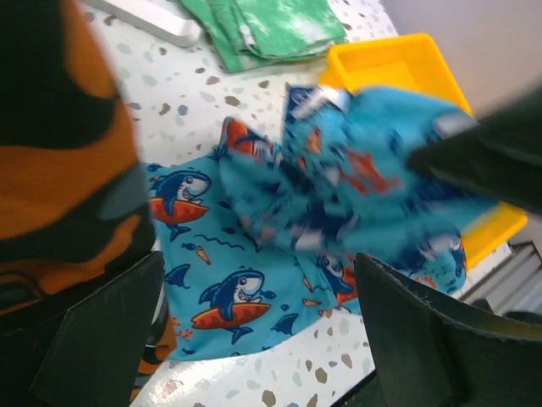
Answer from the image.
does pixel column 464, row 222 sit closer to the lens than pixel column 500, row 281 does -> yes
what is the distance from camera to pixel column 130, row 84 minus the distance to pixel column 429, row 339
Reply in plain English. -> The depth of pixel column 130, row 84 exceeds that of pixel column 429, row 339 by 32.4 cm.
i need the depth for pixel column 417, row 387
Reply in plain English. -> The photo places pixel column 417, row 387 at a depth of 8.5 cm.
Checking: how far is pixel column 479, row 75 from my camera right now? Reply in plain English. -> Pixel column 479, row 75 appears at a camera distance of 60.4 cm.
From pixel column 429, row 339, how far is pixel column 500, row 281? Reply in plain English. -> Pixel column 500, row 281 lies at a distance from pixel column 429, row 339 of about 61.5 cm.
Report the depth value at pixel column 217, row 238. Reply in plain English. -> The range from the camera to pixel column 217, row 238 is 36.8 cm.
